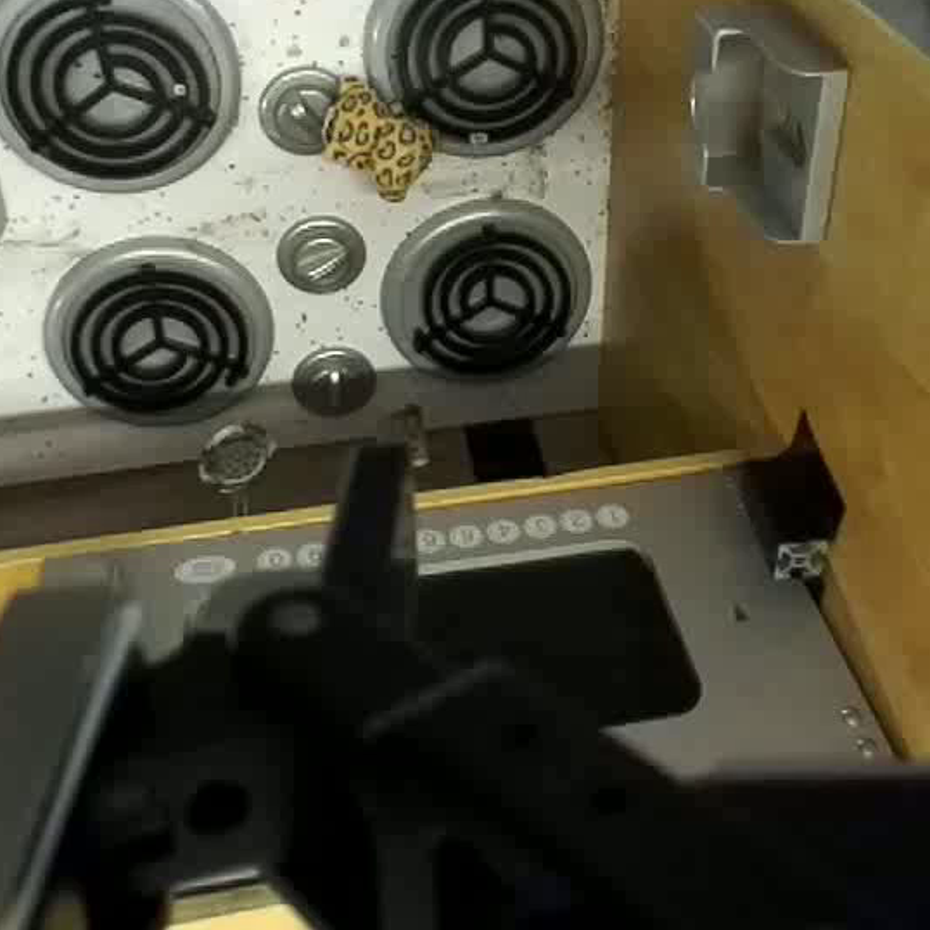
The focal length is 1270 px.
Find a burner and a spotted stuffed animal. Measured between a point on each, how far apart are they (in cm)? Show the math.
Burner: pixel (484, 23), depth ≈ 69.9 cm
Spotted stuffed animal: pixel (377, 140), depth ≈ 72.8 cm
Offset across the image ≈ 8.7 cm
Depth offset = 72.8 - 69.9 = 2.9 cm
Total distance = √(offset across the image² + depth offset²) = √(8.7² + 2.9²) = 9.2 cm
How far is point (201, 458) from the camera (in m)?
0.82
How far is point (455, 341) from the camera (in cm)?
81.8
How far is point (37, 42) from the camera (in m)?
0.65
